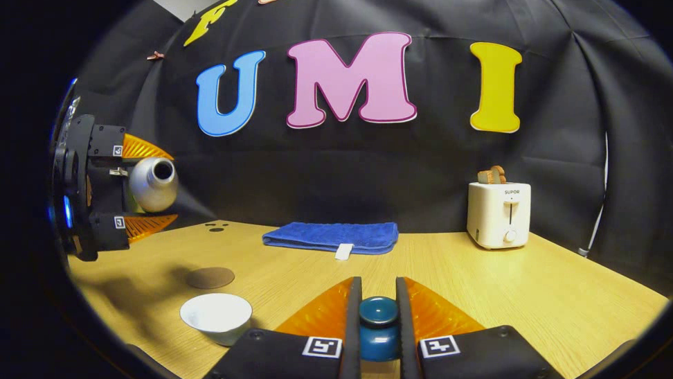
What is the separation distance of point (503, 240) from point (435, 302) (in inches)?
16.61

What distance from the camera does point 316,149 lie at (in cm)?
68.5

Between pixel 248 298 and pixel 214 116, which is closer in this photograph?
pixel 248 298

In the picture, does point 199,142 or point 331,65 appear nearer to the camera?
point 331,65

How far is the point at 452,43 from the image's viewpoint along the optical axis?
445mm

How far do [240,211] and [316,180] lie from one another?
371mm

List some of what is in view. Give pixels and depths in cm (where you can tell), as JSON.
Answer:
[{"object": "teacup lid", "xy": [378, 328], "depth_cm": 9.1}, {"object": "folded blue towel", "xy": [334, 236], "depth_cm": 60.2}, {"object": "white toaster", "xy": [499, 214], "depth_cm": 38.1}, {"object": "round brown coaster", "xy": [210, 277], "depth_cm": 36.1}, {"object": "white teacup", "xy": [217, 314]}, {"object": "wooden table", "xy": [556, 296]}]

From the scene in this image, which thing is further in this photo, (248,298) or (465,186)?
(465,186)

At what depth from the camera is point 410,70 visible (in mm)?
519

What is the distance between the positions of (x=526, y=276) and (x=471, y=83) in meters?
0.564

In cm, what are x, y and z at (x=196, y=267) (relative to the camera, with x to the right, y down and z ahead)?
(-32.7, 19.4, 40.3)

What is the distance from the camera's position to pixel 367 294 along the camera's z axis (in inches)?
12.34

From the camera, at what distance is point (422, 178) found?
612 millimetres

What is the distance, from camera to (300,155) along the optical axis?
70.4 centimetres

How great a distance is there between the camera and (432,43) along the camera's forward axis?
0.469 metres

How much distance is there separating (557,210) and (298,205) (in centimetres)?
85.7

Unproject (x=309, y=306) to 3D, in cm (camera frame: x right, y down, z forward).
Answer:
(-1.7, 7.1, 10.4)

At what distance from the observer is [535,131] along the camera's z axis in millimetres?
428
